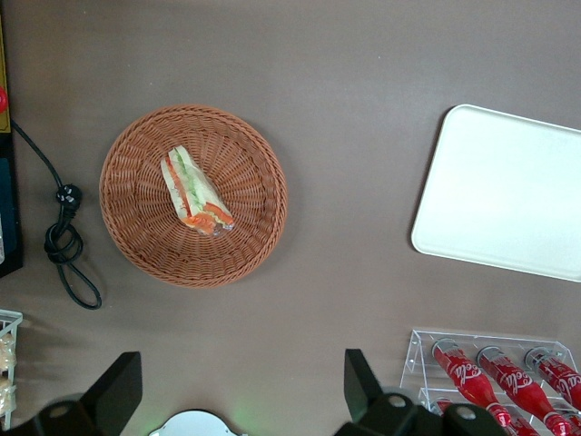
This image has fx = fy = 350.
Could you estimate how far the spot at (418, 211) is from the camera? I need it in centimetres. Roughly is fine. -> Approximately 63 cm
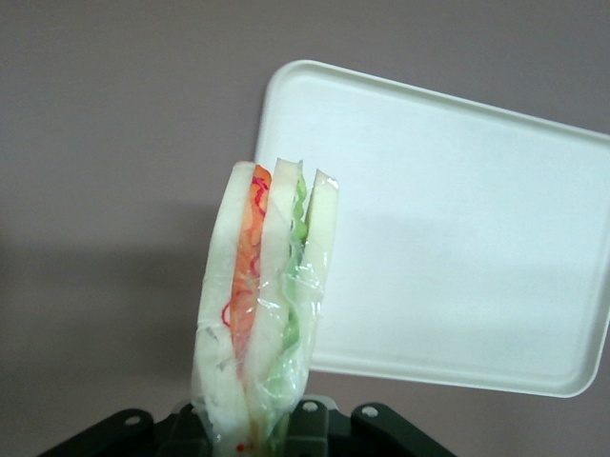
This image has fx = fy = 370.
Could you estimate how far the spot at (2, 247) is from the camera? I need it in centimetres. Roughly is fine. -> Approximately 30 cm
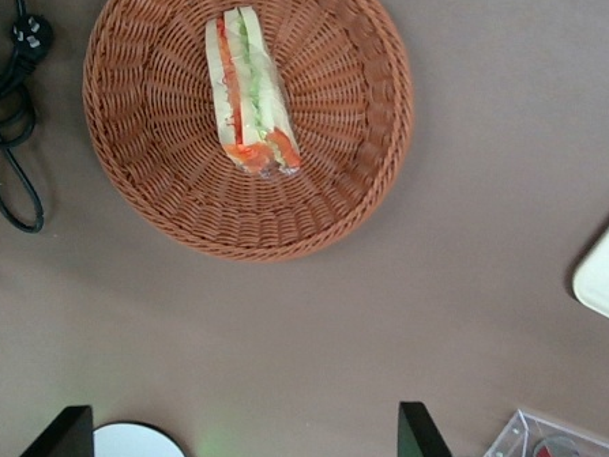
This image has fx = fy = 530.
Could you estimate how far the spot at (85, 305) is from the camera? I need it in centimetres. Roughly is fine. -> Approximately 62 cm
